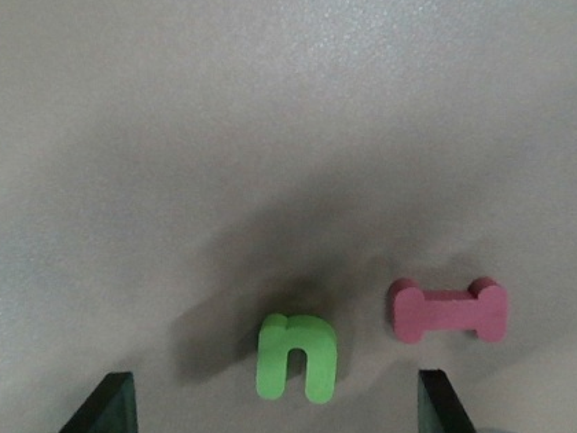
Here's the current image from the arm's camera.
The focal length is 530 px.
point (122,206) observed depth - 6 inches
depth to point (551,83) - 6 inches
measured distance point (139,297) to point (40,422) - 2 inches
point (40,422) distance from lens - 7 inches
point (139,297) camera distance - 6 inches
